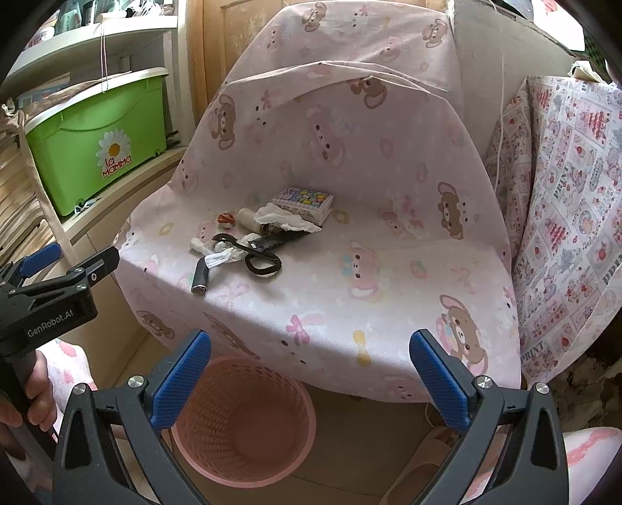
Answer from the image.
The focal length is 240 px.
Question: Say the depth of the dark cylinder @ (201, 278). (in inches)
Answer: ~9.2 in

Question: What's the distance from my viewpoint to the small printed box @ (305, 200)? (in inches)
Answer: ~12.4 in

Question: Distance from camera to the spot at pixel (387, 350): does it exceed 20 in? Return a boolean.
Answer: false

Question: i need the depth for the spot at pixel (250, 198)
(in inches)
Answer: ~14.7 in

